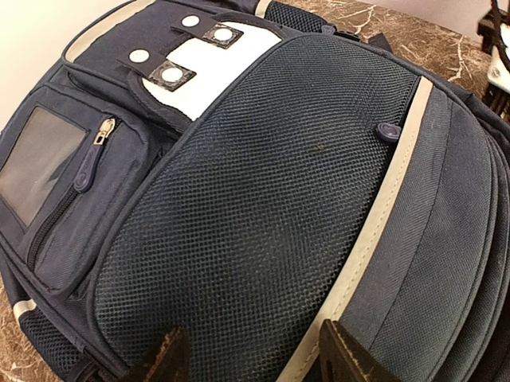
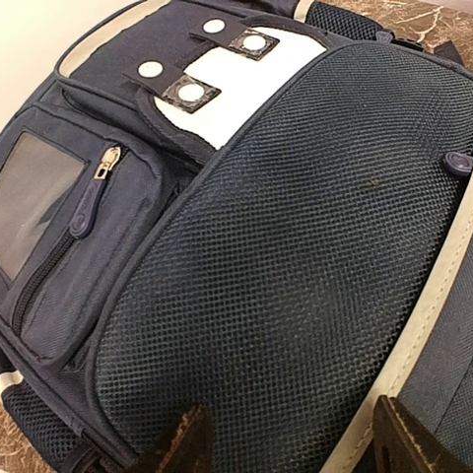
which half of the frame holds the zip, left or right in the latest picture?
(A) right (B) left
B
